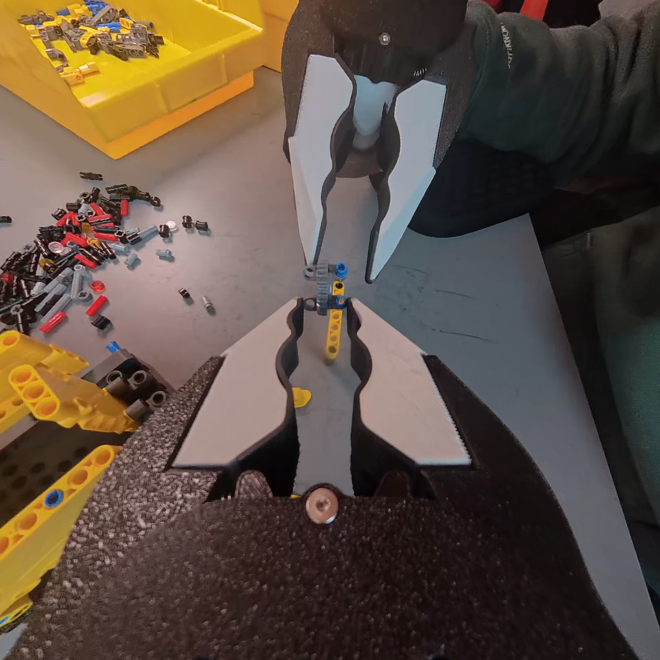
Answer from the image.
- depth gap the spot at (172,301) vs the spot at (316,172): 64 millimeters.
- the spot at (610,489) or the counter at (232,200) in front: The spot at (610,489).
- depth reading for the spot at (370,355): 97 millimeters.
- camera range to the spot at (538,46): 224 millimeters.
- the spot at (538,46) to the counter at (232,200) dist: 282 millimeters.
